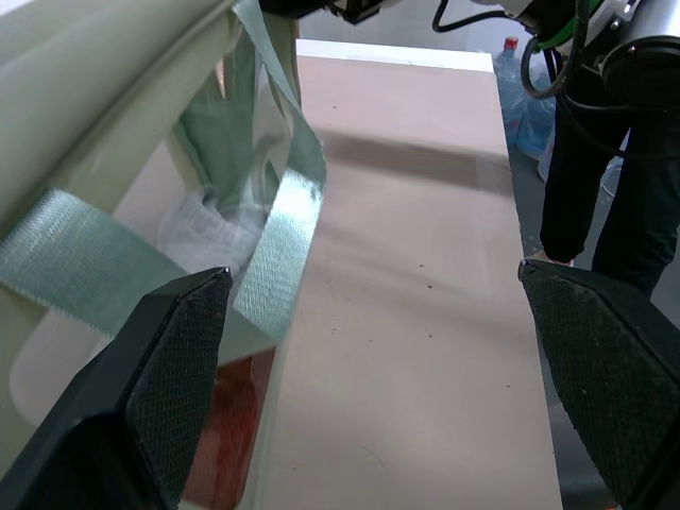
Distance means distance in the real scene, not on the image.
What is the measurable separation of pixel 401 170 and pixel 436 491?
27.0 centimetres

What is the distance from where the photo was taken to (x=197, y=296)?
0.083m

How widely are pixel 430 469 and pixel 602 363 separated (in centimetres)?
14.1

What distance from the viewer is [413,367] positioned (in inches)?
9.04

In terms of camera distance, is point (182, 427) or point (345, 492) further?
point (345, 492)

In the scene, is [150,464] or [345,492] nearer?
[150,464]

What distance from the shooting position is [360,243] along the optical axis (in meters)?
0.306

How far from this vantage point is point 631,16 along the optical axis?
0.278 metres

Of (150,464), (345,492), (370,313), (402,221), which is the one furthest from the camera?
(402,221)

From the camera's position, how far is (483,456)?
0.194 meters

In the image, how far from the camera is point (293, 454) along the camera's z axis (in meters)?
0.195

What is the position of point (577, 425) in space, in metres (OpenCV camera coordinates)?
(0.045, 0.032, 0.079)

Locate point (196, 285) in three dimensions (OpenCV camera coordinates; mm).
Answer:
(-30, 6, 85)

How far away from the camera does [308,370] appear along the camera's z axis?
22.8 centimetres

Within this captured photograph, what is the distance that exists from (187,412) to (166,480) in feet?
0.037

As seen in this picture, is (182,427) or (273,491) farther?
(273,491)

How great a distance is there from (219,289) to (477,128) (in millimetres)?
419

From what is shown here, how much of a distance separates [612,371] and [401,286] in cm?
20.5

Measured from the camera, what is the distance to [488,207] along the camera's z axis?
0.340 metres

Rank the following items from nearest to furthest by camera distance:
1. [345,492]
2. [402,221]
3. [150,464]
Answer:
[150,464]
[345,492]
[402,221]

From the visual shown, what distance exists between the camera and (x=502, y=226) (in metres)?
0.323

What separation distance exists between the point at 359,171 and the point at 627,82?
0.678 feet

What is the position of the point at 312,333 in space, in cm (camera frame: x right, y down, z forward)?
(-1.7, 4.6, 24.7)
